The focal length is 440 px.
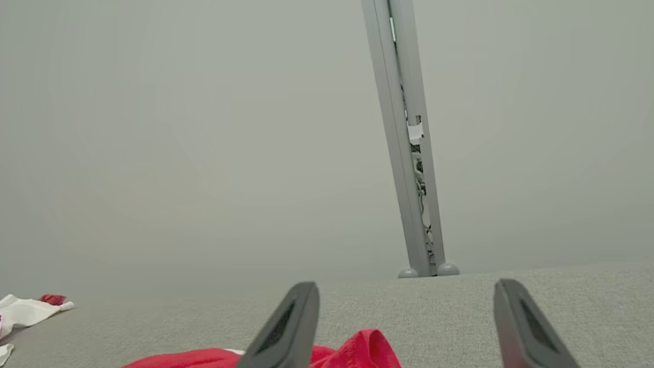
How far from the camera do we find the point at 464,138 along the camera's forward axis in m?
0.669

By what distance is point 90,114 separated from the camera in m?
0.819

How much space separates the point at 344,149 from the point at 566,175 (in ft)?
1.146

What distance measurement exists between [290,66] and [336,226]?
0.261 metres

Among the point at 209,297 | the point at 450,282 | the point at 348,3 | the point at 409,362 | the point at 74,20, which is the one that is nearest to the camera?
the point at 409,362

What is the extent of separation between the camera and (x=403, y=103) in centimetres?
68.5

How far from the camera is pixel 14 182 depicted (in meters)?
0.904

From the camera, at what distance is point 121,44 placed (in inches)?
30.27

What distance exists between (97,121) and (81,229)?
0.223 metres

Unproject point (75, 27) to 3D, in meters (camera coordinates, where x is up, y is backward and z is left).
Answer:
(0.235, -0.779, 0.382)

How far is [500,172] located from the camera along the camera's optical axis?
663 mm

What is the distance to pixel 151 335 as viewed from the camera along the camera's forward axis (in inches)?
17.75

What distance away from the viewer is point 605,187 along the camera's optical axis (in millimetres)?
615

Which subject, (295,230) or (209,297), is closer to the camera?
(209,297)

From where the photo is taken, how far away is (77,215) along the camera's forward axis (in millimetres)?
892

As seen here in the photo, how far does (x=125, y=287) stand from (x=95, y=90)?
37.3 cm

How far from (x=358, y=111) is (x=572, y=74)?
0.314 m

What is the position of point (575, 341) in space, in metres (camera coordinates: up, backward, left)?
(-0.114, -0.283, -0.182)

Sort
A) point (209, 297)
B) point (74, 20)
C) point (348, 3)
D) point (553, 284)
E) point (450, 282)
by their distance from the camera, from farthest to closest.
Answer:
point (74, 20) > point (348, 3) > point (209, 297) > point (450, 282) > point (553, 284)

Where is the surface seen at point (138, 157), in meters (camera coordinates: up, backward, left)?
(0.040, -0.821, 0.317)

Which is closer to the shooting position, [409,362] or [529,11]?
[409,362]

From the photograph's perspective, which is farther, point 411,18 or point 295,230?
point 295,230

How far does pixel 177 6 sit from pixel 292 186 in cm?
30.7
